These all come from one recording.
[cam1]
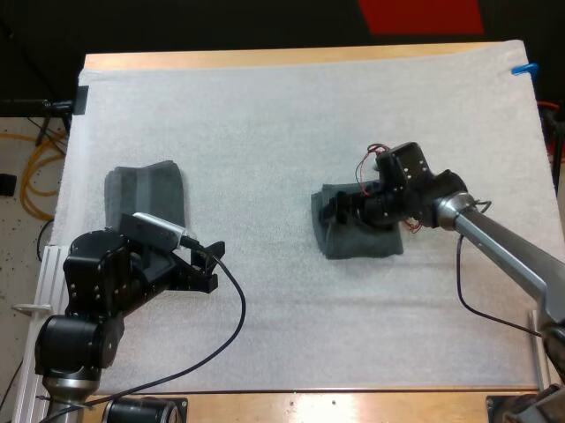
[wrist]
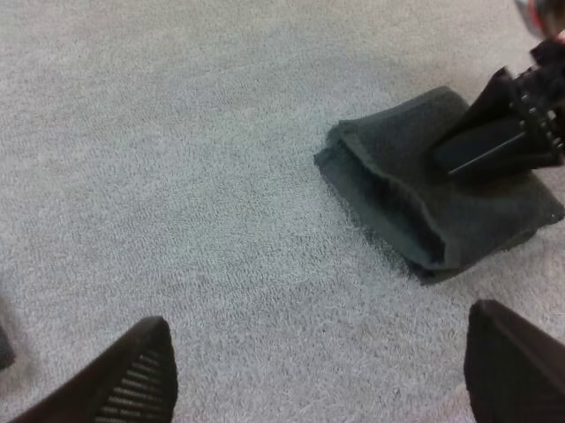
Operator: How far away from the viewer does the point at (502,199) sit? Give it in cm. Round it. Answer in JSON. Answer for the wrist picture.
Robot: {"answer_cm": 34}
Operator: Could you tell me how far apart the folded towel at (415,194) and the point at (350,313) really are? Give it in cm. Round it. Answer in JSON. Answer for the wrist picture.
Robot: {"answer_cm": 9}
